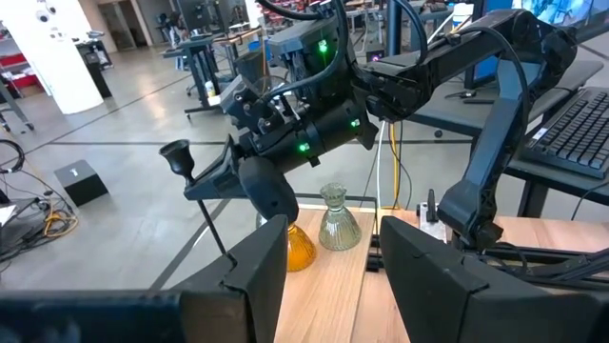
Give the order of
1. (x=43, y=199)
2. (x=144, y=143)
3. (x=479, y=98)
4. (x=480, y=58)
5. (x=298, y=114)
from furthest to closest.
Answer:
(x=144, y=143) → (x=43, y=199) → (x=479, y=98) → (x=480, y=58) → (x=298, y=114)

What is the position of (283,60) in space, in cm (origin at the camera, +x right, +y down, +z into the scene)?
(-2.3, -11.0, 29.8)

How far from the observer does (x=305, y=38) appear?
0.273 meters

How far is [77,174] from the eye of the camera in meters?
2.783

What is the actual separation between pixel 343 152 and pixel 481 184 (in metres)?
2.338

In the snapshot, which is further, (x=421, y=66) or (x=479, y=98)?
(x=479, y=98)

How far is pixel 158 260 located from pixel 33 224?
1360 mm

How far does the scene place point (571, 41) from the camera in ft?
1.290

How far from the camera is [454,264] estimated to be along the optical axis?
0.070 meters

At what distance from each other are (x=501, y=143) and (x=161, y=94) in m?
5.783

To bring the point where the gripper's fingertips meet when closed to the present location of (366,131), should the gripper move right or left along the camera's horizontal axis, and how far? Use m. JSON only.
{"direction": "right", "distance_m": 0.055}

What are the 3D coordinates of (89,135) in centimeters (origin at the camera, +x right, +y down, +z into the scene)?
(-299.7, -53.2, 420.9)

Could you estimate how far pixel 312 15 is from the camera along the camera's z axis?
0.301 m

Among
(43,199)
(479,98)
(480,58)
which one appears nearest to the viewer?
(480,58)

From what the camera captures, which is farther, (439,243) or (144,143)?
(144,143)

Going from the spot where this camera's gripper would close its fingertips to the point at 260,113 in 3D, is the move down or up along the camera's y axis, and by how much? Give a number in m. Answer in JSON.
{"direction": "up", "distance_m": 0.078}

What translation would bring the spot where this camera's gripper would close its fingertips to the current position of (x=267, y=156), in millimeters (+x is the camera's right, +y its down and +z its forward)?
(-51, -38, 214)

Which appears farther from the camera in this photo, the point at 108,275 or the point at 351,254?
the point at 108,275

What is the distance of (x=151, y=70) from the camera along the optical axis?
6.369 metres

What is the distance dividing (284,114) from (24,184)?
3953 mm

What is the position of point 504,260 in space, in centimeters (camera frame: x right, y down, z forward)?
(37.1, 16.2, 57.4)

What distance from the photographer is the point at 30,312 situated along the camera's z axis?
0.116 feet

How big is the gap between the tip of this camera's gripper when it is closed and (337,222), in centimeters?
37.2

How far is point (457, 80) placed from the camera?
3.380 ft

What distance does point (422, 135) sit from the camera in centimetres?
288.9

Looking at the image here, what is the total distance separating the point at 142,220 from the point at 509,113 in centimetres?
256.1

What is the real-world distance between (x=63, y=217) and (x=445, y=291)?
3243 mm
